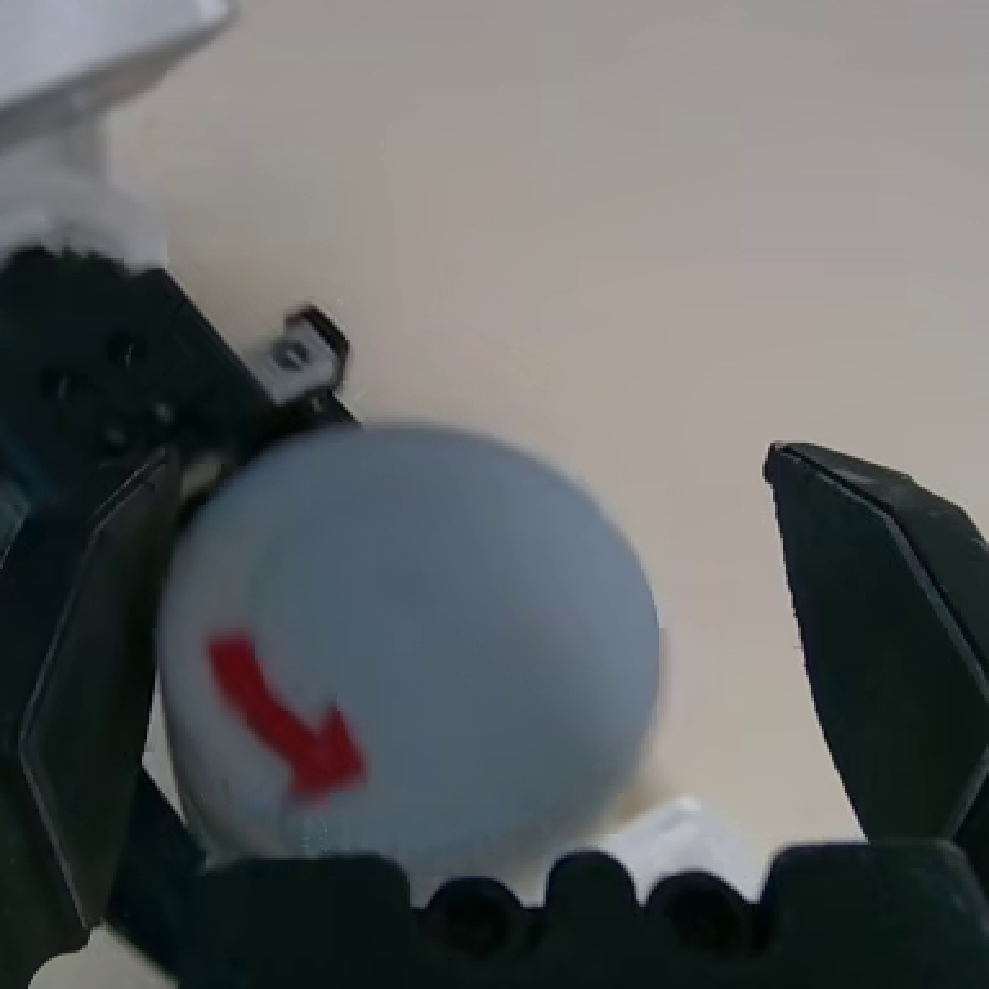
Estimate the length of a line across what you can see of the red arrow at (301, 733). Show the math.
True size: about 2.0 cm
Edges: (235, 635), (339, 789)
Apparent size = sqrt((339 - 235)^2 + (789 - 635)^2) = 186 px
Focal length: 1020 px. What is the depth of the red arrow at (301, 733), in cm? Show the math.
Depth = focal length * true size / apparent size = 1020 * 2.0 / 186 = 11.0 cm
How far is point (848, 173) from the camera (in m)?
0.482
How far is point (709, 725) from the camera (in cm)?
29.6
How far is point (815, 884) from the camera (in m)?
0.060
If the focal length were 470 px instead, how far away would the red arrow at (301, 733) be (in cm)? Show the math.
Depth = focal length * true size / apparent size = 470 * 2.0 / 186 = 5.1 cm
